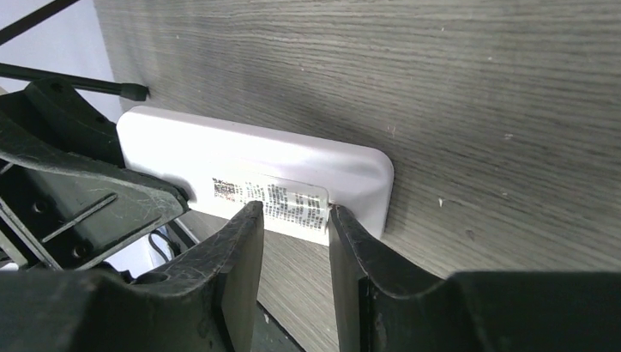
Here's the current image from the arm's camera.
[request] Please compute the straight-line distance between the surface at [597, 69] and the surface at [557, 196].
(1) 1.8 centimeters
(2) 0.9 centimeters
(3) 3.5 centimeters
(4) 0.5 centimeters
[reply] (3) 3.5 centimeters
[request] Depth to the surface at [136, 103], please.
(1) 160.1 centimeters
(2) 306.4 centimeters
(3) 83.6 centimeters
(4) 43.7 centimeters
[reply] (4) 43.7 centimeters
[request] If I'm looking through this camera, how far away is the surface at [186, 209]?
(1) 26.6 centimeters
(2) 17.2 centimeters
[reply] (2) 17.2 centimeters
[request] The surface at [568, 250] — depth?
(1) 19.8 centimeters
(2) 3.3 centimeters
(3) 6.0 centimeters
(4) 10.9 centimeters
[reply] (4) 10.9 centimeters
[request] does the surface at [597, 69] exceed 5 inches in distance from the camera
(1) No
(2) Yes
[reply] (1) No
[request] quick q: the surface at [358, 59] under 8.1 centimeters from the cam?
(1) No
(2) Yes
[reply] (1) No
